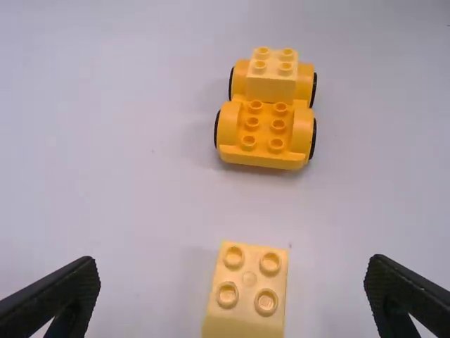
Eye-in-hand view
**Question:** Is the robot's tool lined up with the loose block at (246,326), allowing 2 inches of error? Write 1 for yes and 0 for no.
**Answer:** 1

